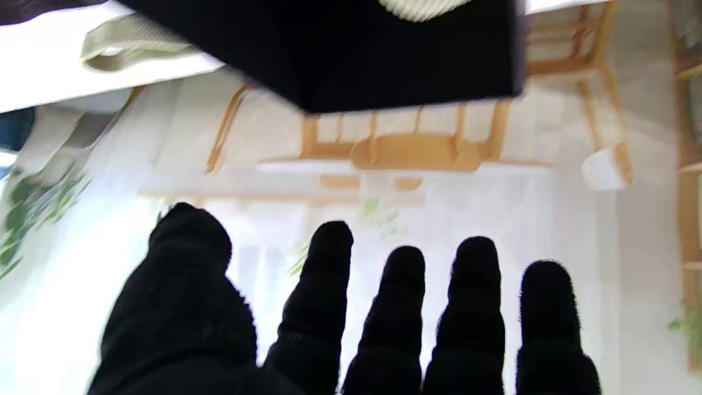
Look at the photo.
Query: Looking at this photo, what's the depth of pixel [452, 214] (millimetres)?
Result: 461 millimetres.
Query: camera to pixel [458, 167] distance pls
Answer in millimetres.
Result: 472 millimetres.
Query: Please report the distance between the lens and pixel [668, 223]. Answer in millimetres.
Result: 392 millimetres.
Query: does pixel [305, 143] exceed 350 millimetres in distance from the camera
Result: Yes.
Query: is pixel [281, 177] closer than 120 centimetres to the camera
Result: Yes.
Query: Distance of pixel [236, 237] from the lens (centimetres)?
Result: 55 centimetres.
